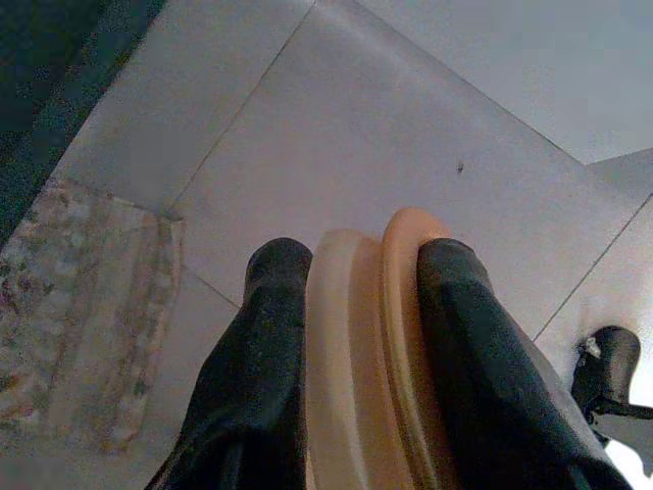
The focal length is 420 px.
The camera sees the patterned rug at (71, 317) at a depth of 0.626 m.
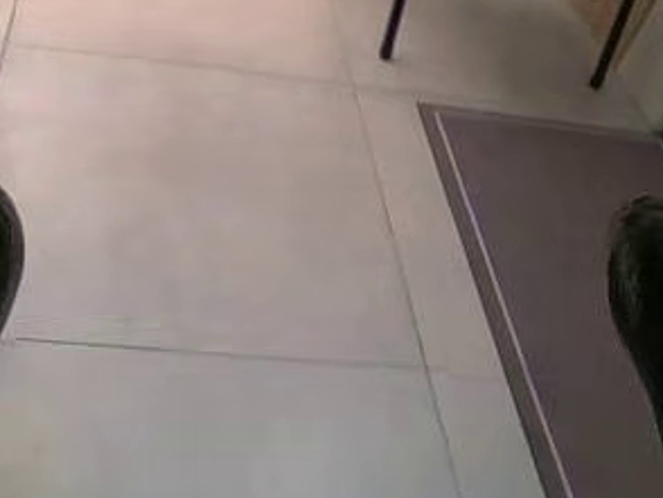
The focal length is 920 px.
The camera sees point (71, 463) at a depth of 0.903 m.
